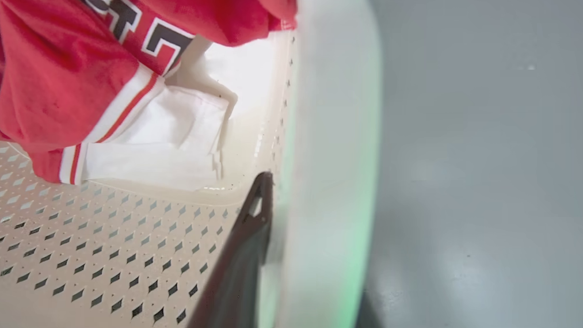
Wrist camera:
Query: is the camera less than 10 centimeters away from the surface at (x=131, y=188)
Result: No.
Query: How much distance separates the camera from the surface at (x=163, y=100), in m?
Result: ~0.217 meters.
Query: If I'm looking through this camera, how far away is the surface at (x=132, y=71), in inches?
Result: ~7.6 inches.
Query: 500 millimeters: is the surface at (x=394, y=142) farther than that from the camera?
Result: No.
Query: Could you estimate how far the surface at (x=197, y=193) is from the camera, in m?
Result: ~0.263 meters.
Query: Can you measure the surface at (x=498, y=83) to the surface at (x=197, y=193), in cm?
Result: ~31.3 centimeters.
